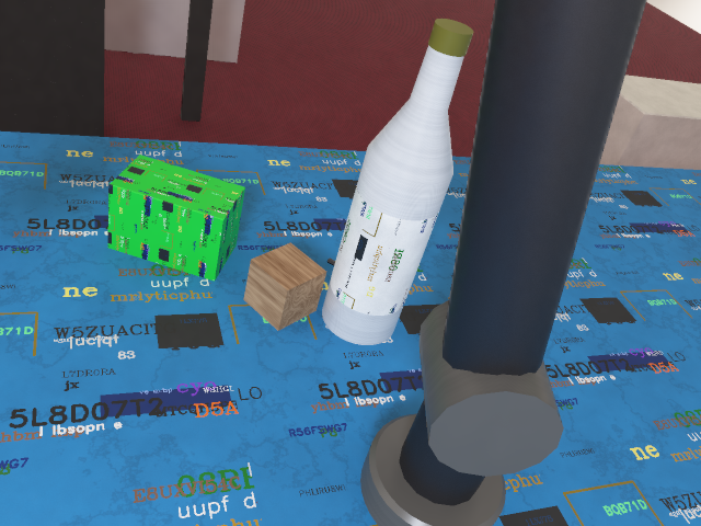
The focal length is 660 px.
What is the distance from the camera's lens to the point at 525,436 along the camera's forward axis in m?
0.412

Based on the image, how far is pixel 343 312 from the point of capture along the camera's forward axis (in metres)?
0.627

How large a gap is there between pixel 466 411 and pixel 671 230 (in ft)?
2.395

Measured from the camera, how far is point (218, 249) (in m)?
0.640

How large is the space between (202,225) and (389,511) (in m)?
0.311

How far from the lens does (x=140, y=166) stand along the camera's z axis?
65.7cm

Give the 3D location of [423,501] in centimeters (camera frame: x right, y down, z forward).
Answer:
(5.3, 17.3, 48.1)

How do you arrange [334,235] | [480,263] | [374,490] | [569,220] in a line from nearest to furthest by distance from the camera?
[569,220] < [480,263] < [374,490] < [334,235]

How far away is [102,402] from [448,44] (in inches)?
15.06

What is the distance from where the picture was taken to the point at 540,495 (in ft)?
1.813

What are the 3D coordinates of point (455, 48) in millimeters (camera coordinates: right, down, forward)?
(77, -158, 489)

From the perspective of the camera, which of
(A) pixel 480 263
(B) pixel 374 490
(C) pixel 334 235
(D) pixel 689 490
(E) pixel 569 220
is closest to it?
(E) pixel 569 220

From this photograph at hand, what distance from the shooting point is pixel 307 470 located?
0.519 m

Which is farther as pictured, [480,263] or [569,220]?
[480,263]

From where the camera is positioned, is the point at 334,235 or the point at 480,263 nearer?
the point at 480,263

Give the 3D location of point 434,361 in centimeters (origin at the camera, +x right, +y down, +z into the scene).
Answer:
(5.5, 6.4, 43.6)

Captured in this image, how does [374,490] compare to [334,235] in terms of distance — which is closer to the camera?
[374,490]

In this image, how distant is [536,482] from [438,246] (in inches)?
12.85

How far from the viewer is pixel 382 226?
561 mm

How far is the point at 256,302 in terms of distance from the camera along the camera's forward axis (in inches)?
25.22

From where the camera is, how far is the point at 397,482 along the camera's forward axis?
0.488 m

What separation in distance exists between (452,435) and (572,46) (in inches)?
9.51

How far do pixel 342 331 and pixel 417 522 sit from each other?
21.5 cm
